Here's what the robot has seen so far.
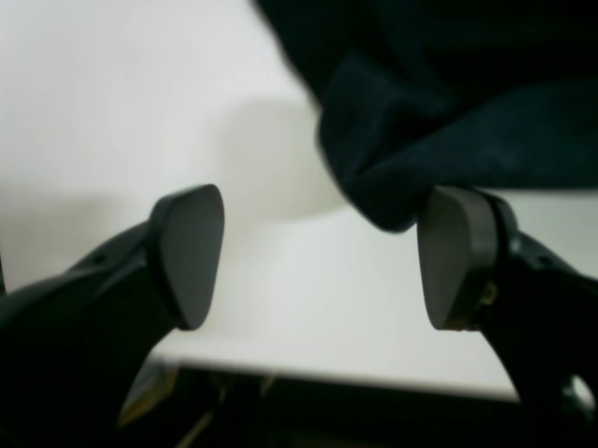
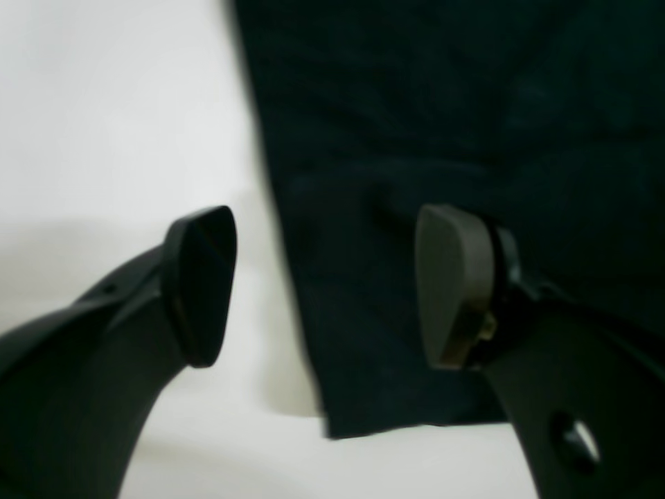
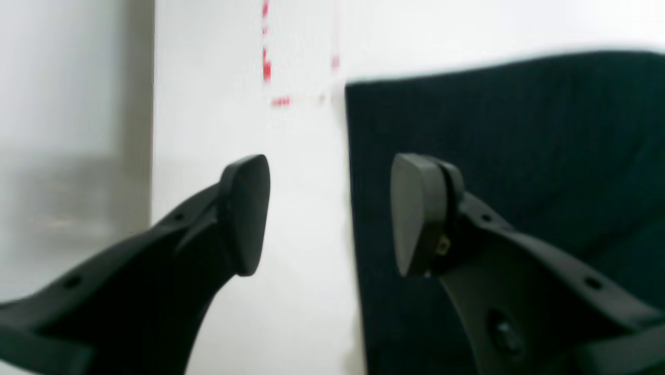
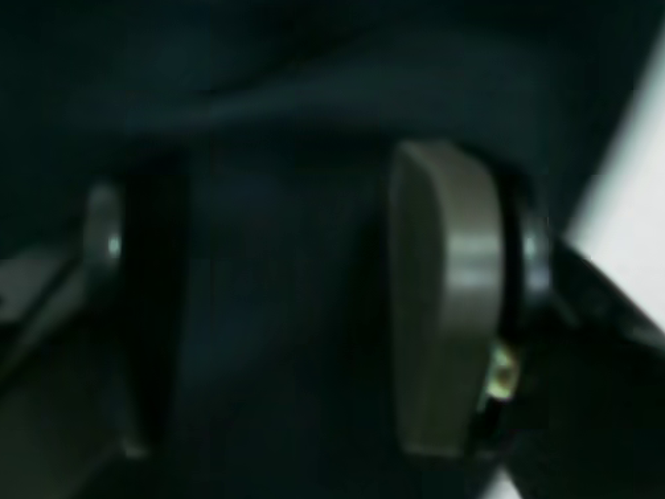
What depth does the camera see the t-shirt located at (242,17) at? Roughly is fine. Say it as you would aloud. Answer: One hundred fifty-eight millimetres.
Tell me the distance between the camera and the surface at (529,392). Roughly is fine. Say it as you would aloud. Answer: Ninety-two millimetres.
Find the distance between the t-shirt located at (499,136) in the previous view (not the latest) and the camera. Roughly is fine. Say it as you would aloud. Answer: Two hundred thirty-nine millimetres.
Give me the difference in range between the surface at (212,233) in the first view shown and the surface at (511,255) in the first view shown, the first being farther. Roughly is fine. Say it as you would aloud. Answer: Thirty-nine millimetres.
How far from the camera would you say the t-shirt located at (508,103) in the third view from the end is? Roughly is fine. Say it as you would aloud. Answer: One hundred sixty-three millimetres.
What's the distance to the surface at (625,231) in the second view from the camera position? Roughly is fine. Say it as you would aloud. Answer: One hundred sixty-three millimetres.
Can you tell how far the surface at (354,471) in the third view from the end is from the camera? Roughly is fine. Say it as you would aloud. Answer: One hundred ninety-five millimetres.
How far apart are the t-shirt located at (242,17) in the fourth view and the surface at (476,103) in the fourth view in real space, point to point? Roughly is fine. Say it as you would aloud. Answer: Fifty-eight millimetres.
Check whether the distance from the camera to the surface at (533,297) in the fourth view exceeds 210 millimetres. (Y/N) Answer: N.
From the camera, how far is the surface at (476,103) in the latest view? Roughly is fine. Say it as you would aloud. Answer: One hundred sixty-nine millimetres.
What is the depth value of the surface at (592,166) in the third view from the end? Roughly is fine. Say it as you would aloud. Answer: One hundred sixty-two millimetres.
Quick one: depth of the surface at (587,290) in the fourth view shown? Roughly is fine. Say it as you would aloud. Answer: Eighty-eight millimetres.
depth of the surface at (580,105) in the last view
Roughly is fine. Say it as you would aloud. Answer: One hundred sixty-nine millimetres.
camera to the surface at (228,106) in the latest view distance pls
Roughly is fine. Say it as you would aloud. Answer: One hundred fifty-four millimetres.
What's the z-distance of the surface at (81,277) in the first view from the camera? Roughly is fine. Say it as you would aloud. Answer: Sixty-eight millimetres.
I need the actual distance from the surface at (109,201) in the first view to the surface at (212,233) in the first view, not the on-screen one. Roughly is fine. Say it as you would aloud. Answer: One hundred eighty-seven millimetres.
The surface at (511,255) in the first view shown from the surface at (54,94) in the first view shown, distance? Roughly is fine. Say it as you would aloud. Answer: Three hundred eighteen millimetres.
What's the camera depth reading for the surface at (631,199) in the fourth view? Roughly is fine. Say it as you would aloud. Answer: One hundred seventy-five millimetres.
